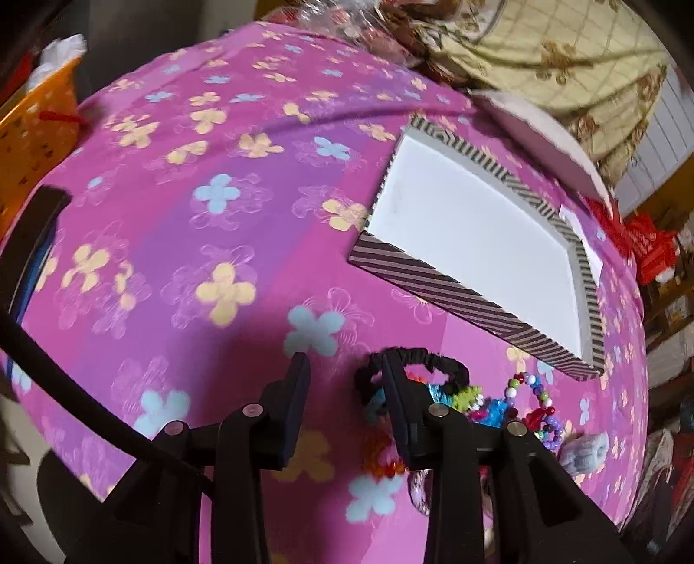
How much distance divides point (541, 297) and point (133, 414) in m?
0.391

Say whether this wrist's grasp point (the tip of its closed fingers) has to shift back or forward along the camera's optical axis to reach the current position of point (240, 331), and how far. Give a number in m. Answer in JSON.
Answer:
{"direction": "forward", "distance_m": 0.023}

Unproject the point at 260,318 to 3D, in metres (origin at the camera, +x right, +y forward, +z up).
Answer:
(-0.054, 0.160, -0.017)

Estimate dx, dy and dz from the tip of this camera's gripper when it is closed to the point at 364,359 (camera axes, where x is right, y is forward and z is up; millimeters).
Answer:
(11, 39, -9)

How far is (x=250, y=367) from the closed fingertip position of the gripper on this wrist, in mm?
60

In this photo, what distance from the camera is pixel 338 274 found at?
0.189 metres

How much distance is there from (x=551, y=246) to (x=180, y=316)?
45.3 centimetres

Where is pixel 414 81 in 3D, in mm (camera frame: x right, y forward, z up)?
(147, 440, 462)

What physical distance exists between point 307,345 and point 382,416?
64mm

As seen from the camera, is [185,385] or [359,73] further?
[359,73]

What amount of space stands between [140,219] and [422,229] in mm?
242

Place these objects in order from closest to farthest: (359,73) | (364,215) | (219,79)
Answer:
(364,215), (219,79), (359,73)

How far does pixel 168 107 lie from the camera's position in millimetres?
218

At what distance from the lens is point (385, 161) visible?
0.264 m

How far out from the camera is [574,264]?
307 mm

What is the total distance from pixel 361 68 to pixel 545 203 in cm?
42.7

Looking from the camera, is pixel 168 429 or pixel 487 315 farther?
pixel 487 315

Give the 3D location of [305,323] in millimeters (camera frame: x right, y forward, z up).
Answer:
(-27, 168, -21)

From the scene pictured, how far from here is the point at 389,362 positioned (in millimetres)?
109

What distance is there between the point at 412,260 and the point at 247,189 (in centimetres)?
14.2

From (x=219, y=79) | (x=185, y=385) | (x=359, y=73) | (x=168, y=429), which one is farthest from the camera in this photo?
(x=359, y=73)

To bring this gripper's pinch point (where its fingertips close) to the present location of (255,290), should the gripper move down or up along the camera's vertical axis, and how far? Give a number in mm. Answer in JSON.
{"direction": "up", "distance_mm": 36}

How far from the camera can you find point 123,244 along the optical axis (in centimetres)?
14.6

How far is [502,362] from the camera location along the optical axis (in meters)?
0.202

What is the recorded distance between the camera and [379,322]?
18.3 cm

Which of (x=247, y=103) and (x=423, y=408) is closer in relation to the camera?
(x=423, y=408)

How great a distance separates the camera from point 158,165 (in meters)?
0.176
